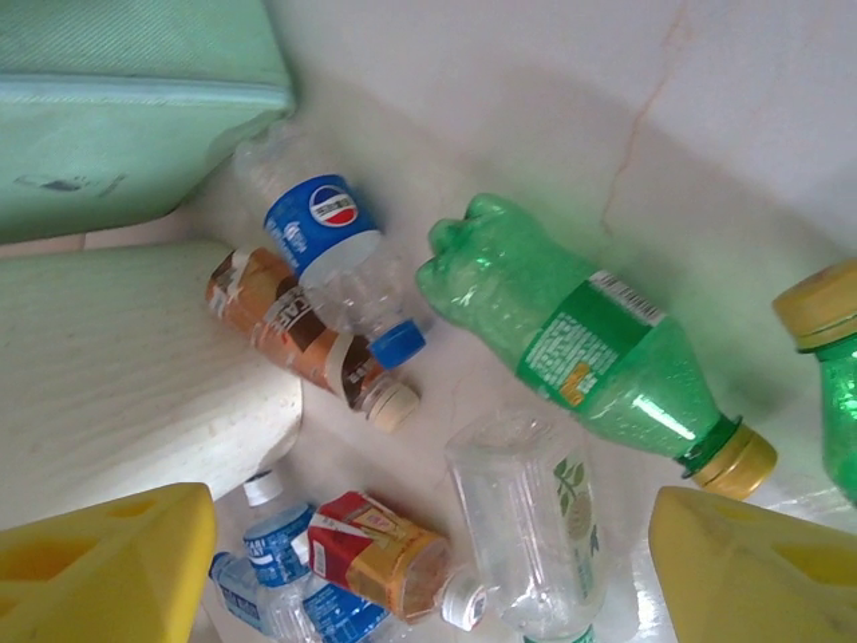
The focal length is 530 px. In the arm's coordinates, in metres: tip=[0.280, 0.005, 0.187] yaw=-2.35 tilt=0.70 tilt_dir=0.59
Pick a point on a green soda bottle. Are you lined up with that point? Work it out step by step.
Green soda bottle: at (576, 334)
Where the gripper would land, going straight down: (678, 310)
Gap right in the image ≈ -0.027 m
Gap up in the image ≈ -0.007 m
Image right, in the arm's axes = (cos(yaw), sin(yaw)) = (cos(-2.35), sin(-2.35)) = (-0.703, -0.711)
Image up, in the arm's axes = (-sin(yaw), cos(yaw)) = (0.711, -0.703)
Move = gap right × image right + gap up × image up = -0.027 × (-0.703, -0.711) + (-0.007) × (0.711, -0.703) = (0.014, 0.024) m
Goal = tip + move = (0.280, 0.005) + (0.014, 0.024) = (0.294, 0.029) m
Distance to move = √(0.014² + 0.024²) = 0.028 m
Lined up (within 0.02 m)? 0.028 ≥ 0.02, so no
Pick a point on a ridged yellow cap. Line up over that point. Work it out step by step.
Ridged yellow cap: at (817, 308)
Where the gripper would land, going straight down: (678, 310)
Gap right in the image ≈ 0.043 m
Gap up in the image ≈ 0.015 m
Image right, in the arm's axes = (cos(yaw), sin(yaw)) = (cos(-2.35), sin(-2.35)) = (-0.703, -0.711)
Image up, in the arm's axes = (-sin(yaw), cos(yaw)) = (0.711, -0.703)
Move = gap right × image right + gap up × image up = 0.043 × (-0.703, -0.711) + 0.015 × (0.711, -0.703) = (-0.020, -0.041) m
Goal = tip + move = (0.280, 0.005) + (-0.020, -0.041) = (0.260, -0.036) m
Distance to move = √((-0.020)² + (-0.041)²) = 0.046 m
Lined up before the move (within 0.02 m)? 0.046 ≥ 0.02, so no
